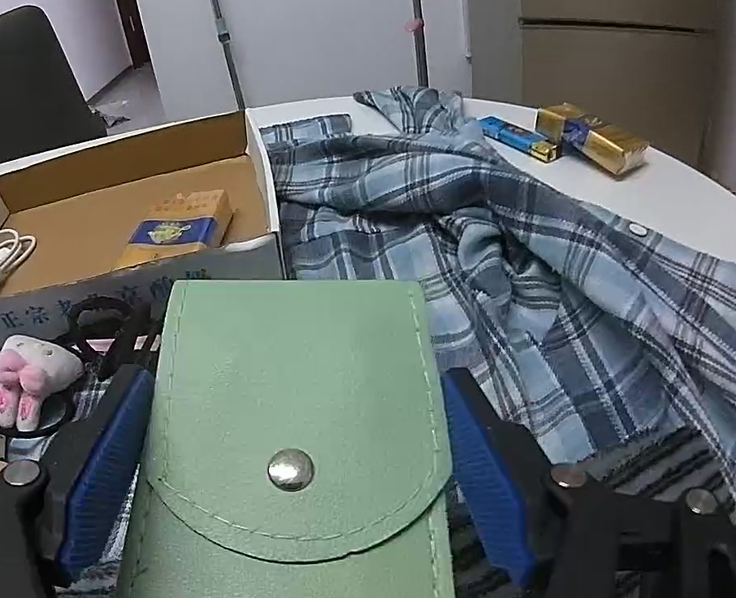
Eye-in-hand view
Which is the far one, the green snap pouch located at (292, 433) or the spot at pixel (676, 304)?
the spot at pixel (676, 304)

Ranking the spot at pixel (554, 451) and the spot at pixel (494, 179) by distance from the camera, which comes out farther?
the spot at pixel (494, 179)

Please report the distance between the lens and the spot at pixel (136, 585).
8.1 centimeters

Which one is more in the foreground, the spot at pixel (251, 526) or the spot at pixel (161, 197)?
the spot at pixel (251, 526)

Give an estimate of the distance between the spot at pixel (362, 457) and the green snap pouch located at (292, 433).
1.6 centimeters

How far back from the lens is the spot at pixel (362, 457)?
10.6 centimeters

